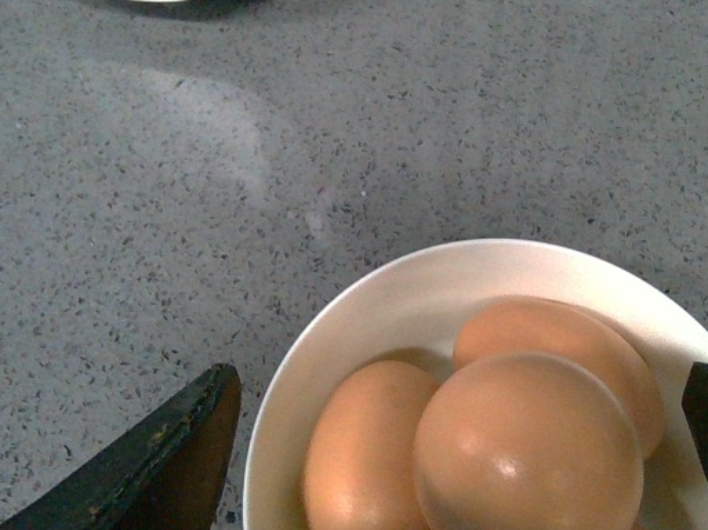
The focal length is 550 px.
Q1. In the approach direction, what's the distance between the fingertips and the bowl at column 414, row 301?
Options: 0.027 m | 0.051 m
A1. 0.051 m

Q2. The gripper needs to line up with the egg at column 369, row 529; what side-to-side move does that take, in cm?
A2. 1.6 cm to the left.

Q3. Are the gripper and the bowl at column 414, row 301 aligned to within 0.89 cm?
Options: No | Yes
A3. No

